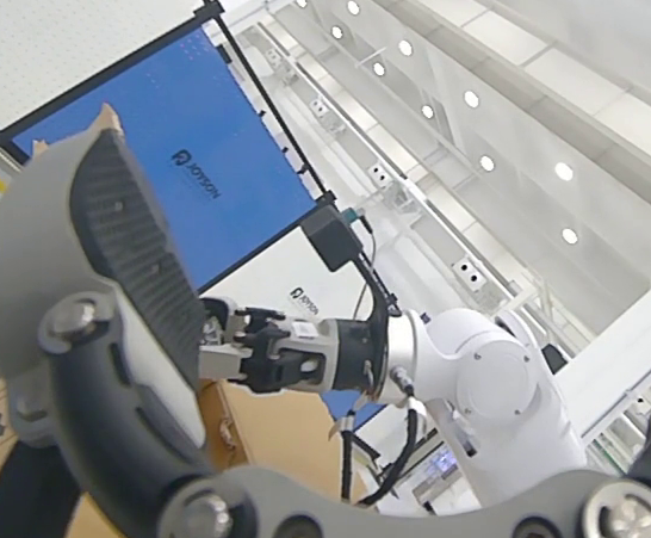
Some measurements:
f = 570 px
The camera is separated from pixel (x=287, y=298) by 422.7 cm.
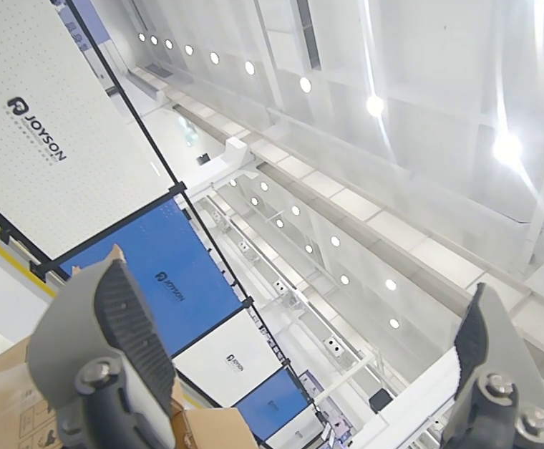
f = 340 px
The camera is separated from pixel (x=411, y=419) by 641.7 cm.
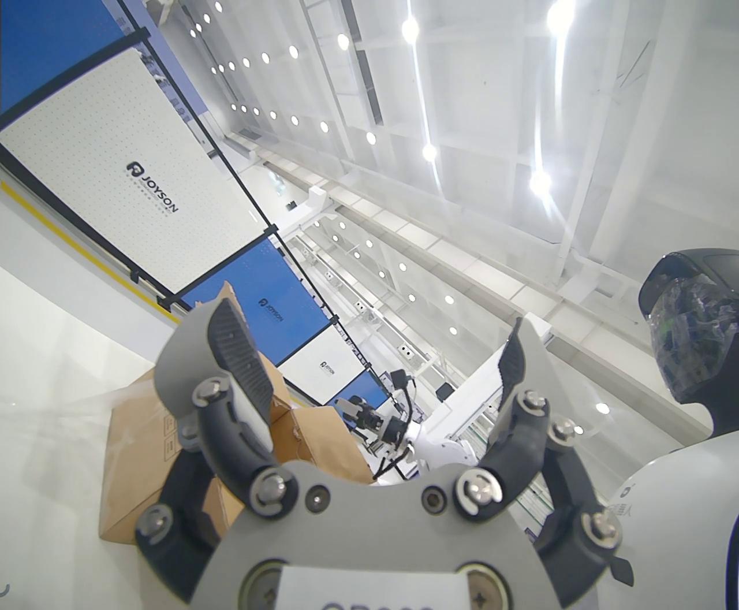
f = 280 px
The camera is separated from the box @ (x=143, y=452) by 33.2 cm.
